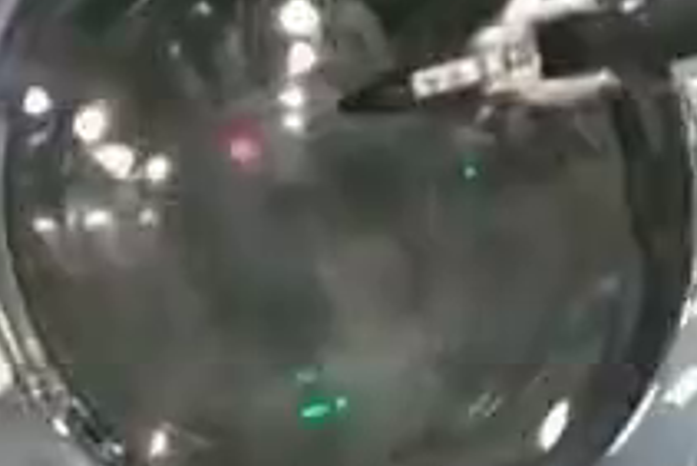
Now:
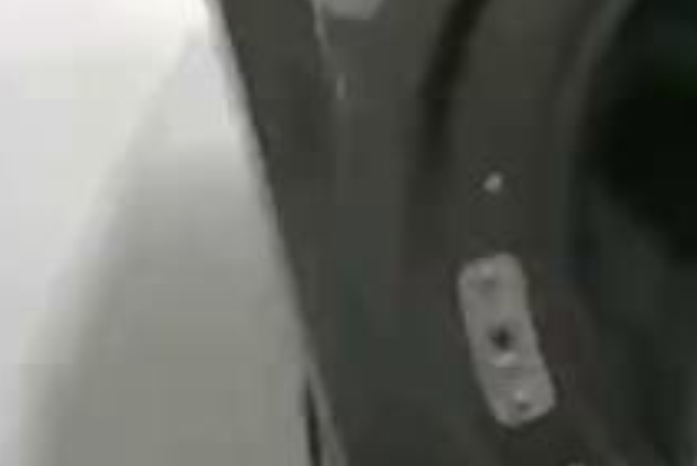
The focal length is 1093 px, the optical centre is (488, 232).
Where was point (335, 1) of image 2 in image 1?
out of view
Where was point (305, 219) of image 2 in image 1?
out of view
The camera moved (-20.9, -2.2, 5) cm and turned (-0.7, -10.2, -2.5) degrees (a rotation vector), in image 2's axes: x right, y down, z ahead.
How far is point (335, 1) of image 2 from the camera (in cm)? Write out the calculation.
Match in image 1: out of view, so can't triangulate
Estimated depth ≈ 55.9 cm
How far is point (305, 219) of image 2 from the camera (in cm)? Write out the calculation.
Match in image 1: out of view, so can't triangulate
Estimated depth ≈ 56.9 cm
